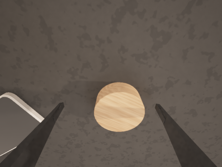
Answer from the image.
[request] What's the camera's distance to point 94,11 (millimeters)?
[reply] 94
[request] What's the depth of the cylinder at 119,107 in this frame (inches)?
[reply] 4.4
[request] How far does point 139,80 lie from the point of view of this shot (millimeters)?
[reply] 123
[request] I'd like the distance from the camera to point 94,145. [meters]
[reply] 0.175
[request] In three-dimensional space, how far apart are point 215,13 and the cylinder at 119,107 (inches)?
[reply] 4.7
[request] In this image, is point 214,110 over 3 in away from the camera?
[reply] yes
